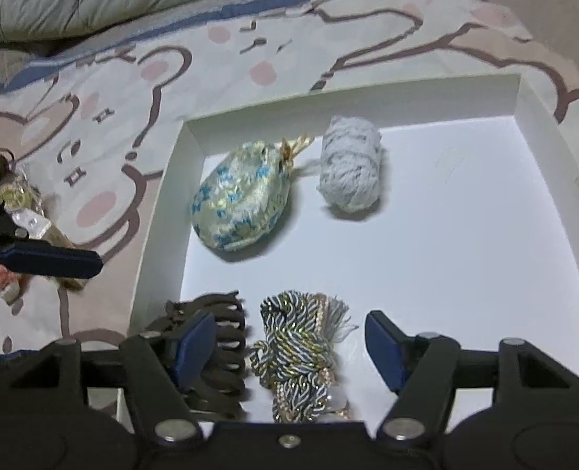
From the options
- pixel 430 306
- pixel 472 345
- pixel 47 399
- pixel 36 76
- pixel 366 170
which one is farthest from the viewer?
pixel 36 76

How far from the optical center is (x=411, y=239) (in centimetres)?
27.9

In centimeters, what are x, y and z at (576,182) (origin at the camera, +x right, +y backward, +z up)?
(20.8, -22.5, 3.6)

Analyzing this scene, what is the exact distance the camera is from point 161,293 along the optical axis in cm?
27.9

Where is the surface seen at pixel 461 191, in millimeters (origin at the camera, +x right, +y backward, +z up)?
(137, -289, 34)

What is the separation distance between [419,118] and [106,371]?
0.33 meters

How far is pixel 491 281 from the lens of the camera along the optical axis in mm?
247

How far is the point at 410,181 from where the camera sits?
0.997ft

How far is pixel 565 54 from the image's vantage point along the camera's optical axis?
36.3 centimetres

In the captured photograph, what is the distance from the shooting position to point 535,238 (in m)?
0.25

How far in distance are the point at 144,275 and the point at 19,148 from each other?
419 mm

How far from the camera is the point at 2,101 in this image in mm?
547

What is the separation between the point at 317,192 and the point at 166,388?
0.859ft

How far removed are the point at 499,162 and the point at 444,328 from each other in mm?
154

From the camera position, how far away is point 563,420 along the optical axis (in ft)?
0.16

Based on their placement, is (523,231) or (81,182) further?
(81,182)

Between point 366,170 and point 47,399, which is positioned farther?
point 366,170

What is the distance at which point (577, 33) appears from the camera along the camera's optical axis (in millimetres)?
378

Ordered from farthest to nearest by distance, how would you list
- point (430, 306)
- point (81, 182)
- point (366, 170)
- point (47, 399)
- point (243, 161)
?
point (81, 182)
point (243, 161)
point (366, 170)
point (430, 306)
point (47, 399)

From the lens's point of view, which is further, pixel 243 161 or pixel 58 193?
pixel 58 193

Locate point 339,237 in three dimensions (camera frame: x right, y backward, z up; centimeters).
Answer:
(3.8, -29.4, -0.2)

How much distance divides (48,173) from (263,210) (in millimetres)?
330

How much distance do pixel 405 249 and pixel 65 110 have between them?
512 millimetres
